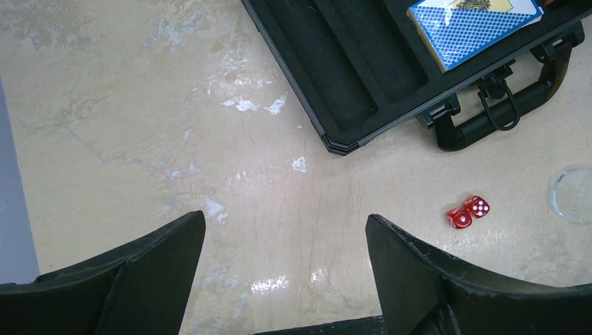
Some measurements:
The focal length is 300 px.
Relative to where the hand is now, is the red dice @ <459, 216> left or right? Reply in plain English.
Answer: That's right.
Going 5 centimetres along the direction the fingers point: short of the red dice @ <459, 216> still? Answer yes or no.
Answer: Yes
